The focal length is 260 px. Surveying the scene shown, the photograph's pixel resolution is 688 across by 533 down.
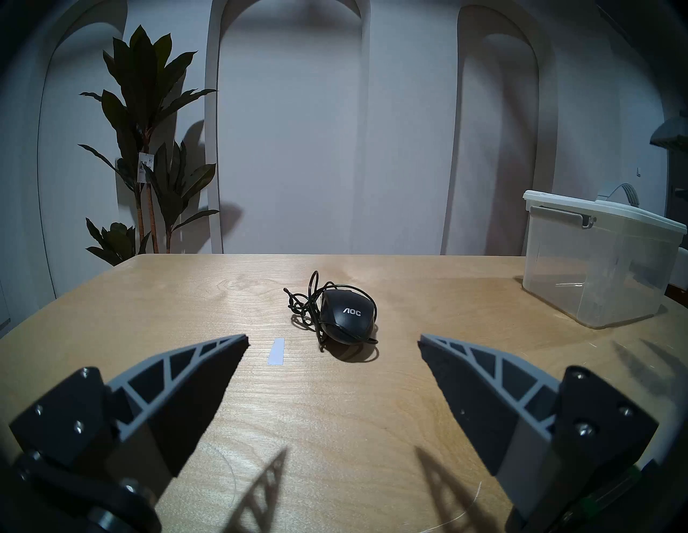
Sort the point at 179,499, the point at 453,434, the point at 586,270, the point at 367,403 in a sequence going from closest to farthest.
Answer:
the point at 179,499 < the point at 453,434 < the point at 367,403 < the point at 586,270

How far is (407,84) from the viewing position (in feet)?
4.079

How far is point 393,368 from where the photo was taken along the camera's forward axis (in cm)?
23.2

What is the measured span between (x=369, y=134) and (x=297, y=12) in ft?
2.746

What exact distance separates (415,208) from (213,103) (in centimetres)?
122.6

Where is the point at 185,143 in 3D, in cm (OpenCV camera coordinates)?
(-74.6, -59.0, 117.1)

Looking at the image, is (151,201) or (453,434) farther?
(151,201)

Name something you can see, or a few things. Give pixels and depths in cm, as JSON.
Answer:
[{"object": "black AOC mouse", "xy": [347, 314], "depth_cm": 24.3}]

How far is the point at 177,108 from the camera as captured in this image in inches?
38.67

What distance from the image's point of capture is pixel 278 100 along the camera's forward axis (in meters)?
1.347

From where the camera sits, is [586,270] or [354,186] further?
[354,186]

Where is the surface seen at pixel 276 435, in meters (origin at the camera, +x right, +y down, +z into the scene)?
(-0.041, 0.113, 0.162)

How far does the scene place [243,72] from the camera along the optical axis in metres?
1.280

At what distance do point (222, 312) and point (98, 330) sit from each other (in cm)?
14.9

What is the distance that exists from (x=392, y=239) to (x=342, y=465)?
1386mm

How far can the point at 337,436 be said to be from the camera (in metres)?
0.163

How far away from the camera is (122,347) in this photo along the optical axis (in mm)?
236

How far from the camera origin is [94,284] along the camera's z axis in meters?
0.372
